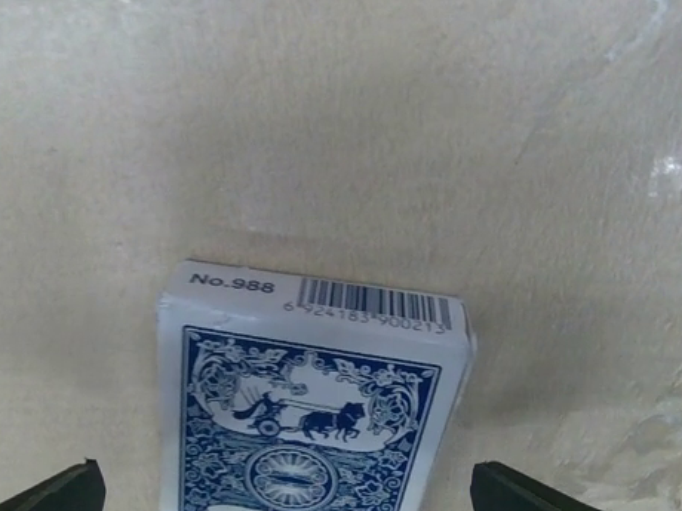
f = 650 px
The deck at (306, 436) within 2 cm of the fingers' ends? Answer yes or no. Yes.
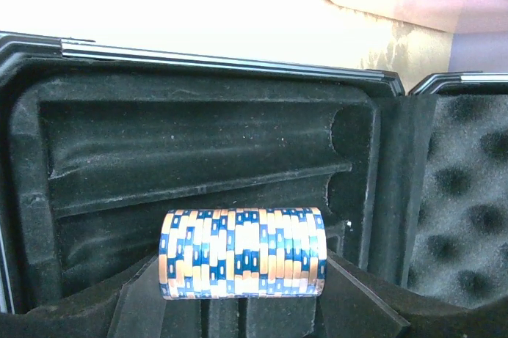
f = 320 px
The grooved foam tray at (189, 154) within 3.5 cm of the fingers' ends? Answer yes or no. No.
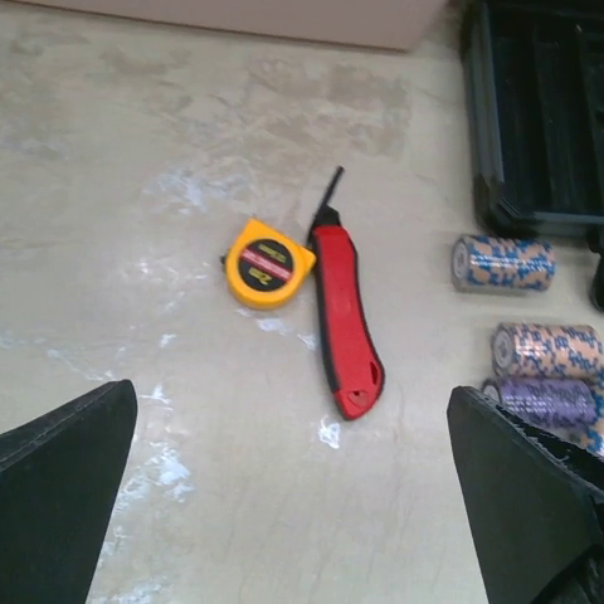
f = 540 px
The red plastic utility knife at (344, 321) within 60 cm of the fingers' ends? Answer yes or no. Yes.
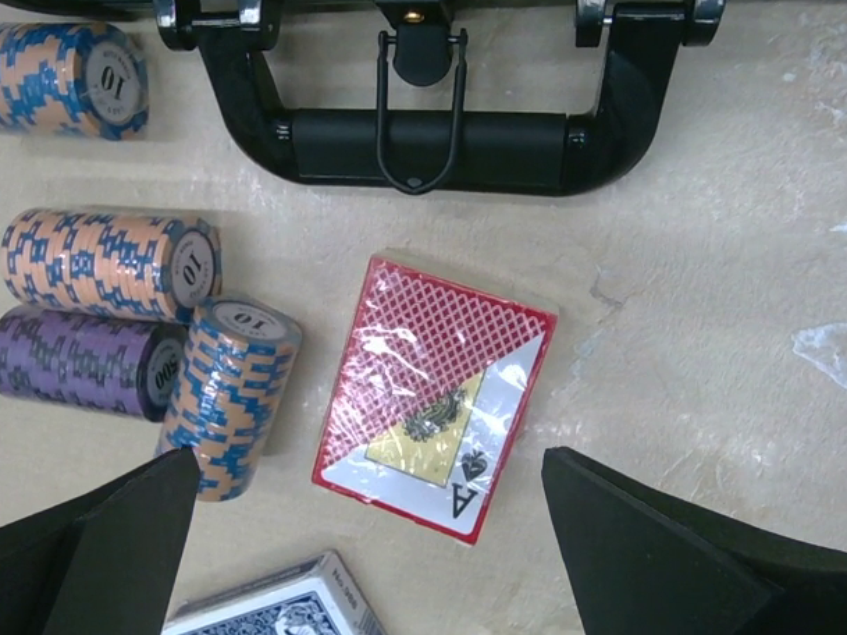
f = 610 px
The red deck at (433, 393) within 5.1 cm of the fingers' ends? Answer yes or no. No.
